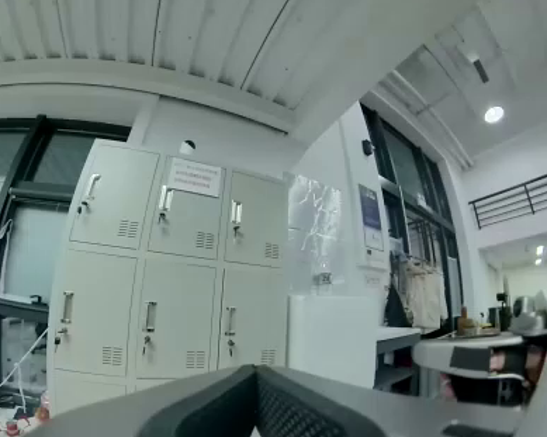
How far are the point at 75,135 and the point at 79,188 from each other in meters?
1.411

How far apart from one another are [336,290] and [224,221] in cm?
68.3

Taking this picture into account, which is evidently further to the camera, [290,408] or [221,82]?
[221,82]

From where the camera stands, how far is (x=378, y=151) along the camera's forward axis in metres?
3.684

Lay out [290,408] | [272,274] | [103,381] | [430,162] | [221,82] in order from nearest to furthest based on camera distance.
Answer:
[290,408]
[103,381]
[272,274]
[221,82]
[430,162]

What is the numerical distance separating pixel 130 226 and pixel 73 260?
234 millimetres

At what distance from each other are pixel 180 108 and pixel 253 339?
167.6 cm

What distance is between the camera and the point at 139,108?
1.420m

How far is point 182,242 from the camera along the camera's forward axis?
0.746m

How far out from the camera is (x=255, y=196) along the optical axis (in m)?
0.975

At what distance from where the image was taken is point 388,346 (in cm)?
109.7

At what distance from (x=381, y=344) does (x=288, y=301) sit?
721 millimetres

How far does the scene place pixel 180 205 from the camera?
794mm

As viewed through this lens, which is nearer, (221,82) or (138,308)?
(138,308)

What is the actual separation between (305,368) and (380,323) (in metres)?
1.392

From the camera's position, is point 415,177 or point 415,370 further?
point 415,177

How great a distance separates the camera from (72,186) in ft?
3.804

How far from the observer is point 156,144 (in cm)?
132.9

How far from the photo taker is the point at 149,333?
57.3 cm

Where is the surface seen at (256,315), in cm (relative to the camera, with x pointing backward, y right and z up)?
(-77.3, -6.3, -37.9)

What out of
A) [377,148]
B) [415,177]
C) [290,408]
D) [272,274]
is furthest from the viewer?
[415,177]

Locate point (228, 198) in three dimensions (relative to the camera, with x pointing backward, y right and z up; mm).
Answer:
(-905, -190, 87)

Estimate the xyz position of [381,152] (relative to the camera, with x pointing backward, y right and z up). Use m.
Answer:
(-3.637, 1.900, 1.208)
